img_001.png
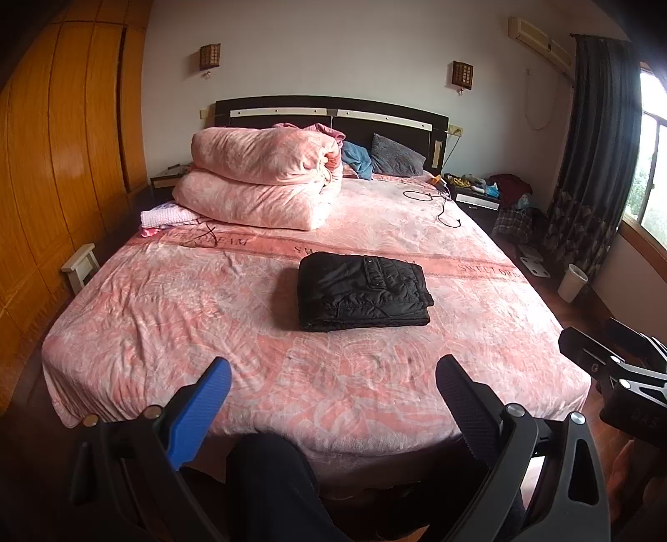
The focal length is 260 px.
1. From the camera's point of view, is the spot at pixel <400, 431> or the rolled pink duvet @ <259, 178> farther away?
The rolled pink duvet @ <259, 178>.
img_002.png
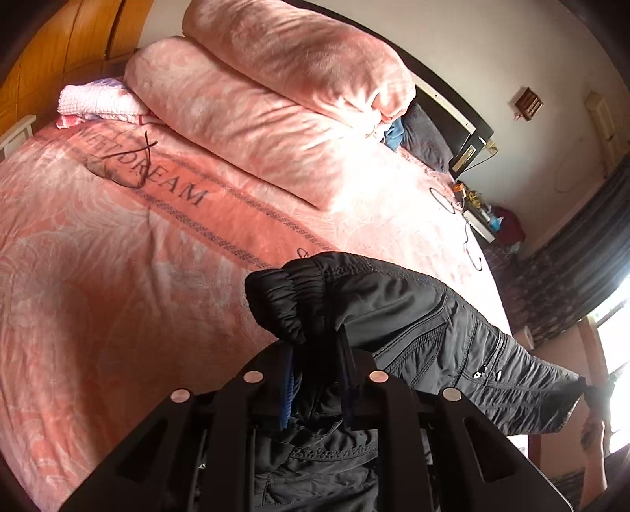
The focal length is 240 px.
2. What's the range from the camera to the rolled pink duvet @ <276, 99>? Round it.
14 in.
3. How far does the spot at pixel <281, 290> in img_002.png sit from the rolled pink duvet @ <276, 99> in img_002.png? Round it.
17 in.
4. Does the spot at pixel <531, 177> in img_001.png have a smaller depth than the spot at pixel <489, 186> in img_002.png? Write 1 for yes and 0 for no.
0
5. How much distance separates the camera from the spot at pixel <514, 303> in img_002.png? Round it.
77 in.
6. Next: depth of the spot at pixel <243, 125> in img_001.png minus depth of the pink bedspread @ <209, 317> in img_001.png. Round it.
46 in.
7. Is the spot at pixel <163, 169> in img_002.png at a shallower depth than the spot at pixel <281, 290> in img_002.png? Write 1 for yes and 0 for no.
0
